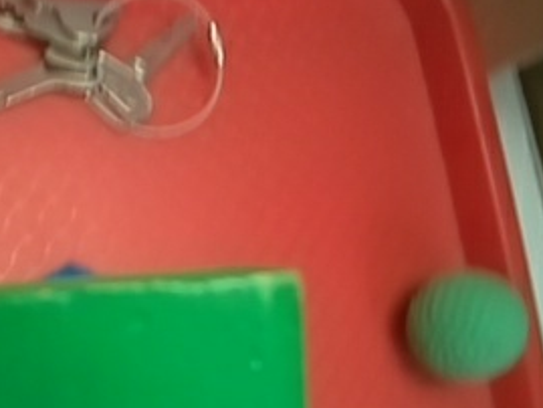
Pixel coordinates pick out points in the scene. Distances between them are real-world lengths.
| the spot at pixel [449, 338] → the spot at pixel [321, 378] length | 4.7 cm. |
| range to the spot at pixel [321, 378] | 25.4 cm. |
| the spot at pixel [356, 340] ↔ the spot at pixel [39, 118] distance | 14.4 cm. |
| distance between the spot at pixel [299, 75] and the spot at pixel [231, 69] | 2.8 cm. |
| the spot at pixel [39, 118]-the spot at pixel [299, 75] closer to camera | The spot at pixel [39, 118]. |
